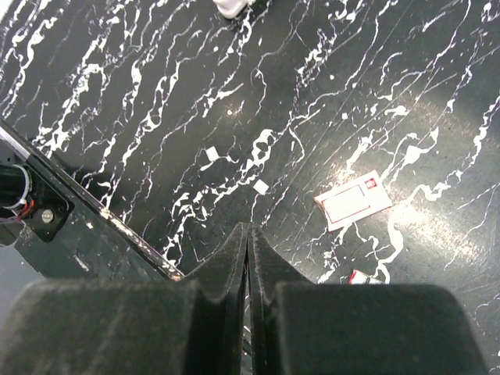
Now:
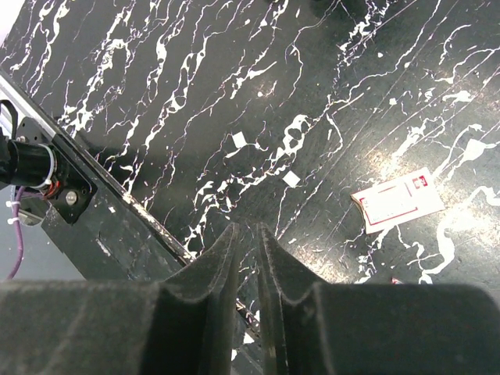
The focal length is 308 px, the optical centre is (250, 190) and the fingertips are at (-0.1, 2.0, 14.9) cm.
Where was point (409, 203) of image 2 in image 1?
[363, 202]
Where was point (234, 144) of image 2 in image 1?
[207, 158]
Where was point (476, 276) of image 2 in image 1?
[422, 261]
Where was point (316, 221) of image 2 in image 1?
[284, 223]
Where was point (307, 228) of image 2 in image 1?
[277, 230]
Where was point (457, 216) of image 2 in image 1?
[403, 211]
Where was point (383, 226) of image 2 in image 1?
[342, 223]
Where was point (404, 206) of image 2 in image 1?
[359, 205]
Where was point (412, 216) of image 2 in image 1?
[366, 213]
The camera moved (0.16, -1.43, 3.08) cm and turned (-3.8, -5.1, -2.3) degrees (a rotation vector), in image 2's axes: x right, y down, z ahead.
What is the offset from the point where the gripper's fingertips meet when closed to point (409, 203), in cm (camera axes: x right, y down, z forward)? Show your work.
Match in image 1: (363, 202)
Lens distortion: small
With the camera's turn undone = (363, 202) rotated by (3.8, 5.1, 2.3) degrees = (395, 187)
Shift in y = 187 - 203 = -16 px
Pixels from centre = 187 - 190 = -3 px
Depth = (focal length × move down - pixels from centre × move ahead) / shift = (308 × (-1.43) - (-3) × 3.08) / (-16) = (-440.44 - (-9.24)) / (-16) = -431.2 / (-16) = 26.9 cm
Right of the camera ≈ 14.1 cm
Down from the camera ≈ 1.1 cm
From the fingertips = (right, down, depth) - fingertips = (14.1, 1.1, 26.9) - (-0.1, 2.0, 14.9) = (14.2, -0.9, 12.0) cm
If I closed now, would that point be between the fingertips? no
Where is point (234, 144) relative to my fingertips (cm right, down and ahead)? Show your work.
Match in image 1: (207, 158)
Lens distortion: small
With the camera's turn undone = (207, 158) rotated by (3.8, 5.1, 2.3) degrees = (236, 136)
Shift in y = 136 - 144 = -8 px, too small to triangulate
Estimated depth ≈ 34.8 cm
Right of the camera = (x - centre x) × depth / focal length = (234 - 250) × 34.8 / 308 = -1.8 cm
Down from the camera = (y - centre y) × depth / focal length = (144 - 190) × 34.8 / 308 = -5.2 cm
From the fingertips = (right, down, depth) - fingertips = (-1.8, -5.2, 34.8) - (-0.1, 2.0, 14.9) = (-1.7, -7.2, 19.9) cm
If I closed now, would that point be between the fingertips? no
